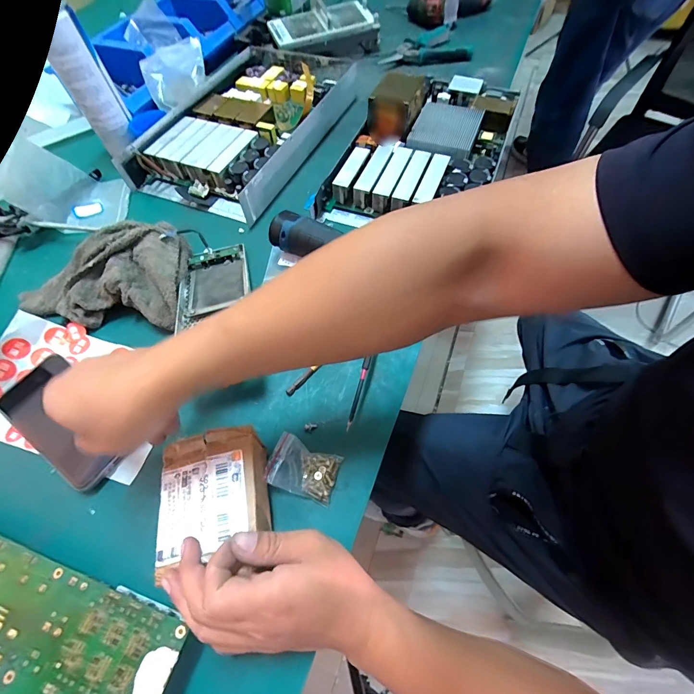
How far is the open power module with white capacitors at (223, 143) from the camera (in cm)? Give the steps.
Opposite edges: (113, 161), (358, 65)
Real size ≈ 44.8 cm
Size in pixels = sqrt((358 - 113)^2 + (161 - 65)^2) = 263 px
Focal length ≈ 350 px
Distance from the camera = focal length * real size / size in pixels = 350 * 44.8 / 263 = 59.6 cm
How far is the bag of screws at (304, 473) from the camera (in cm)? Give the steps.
Opposite edges: (269, 457), (335, 481)
Real size ≈ 6.6 cm
Size in pixels = sqrt((335 - 269)^2 + (481 - 457)^2) = 70 px
Distance from the camera = focal length * real size / size in pixels = 350 * 6.6 / 70 = 33.0 cm
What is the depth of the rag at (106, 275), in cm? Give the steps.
Opposite edges: (20, 295), (177, 297)
Real size ≈ 19.4 cm
Size in pixels = sqrt((177 - 20)^2 + (297 - 295)^2) = 157 px
Distance from the camera = focal length * real size / size in pixels = 350 * 19.4 / 157 = 43.2 cm
